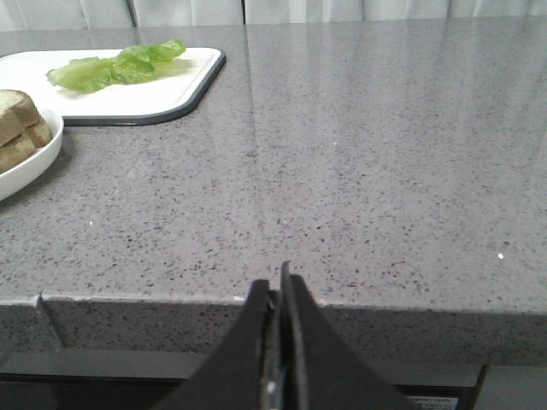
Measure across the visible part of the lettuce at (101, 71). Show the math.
Real span ≈ 13.8 cm
Edge pixels: (49, 82), (178, 56)
Span in pixels = √((178 − 49)² + (82 − 56)²) = 132 px
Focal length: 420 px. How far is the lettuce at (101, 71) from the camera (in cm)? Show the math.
Depth = focal length × real span ÷ span in pixels = 420 × 13.8 ÷ 132 = 43.9 cm
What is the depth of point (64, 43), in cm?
67.3
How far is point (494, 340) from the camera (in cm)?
19.1
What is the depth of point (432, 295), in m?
0.194
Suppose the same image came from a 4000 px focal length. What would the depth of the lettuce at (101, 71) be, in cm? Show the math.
Depth = focal length × real span ÷ span in pixels = 4000 × 13.8 ÷ 132 = 418.2 cm
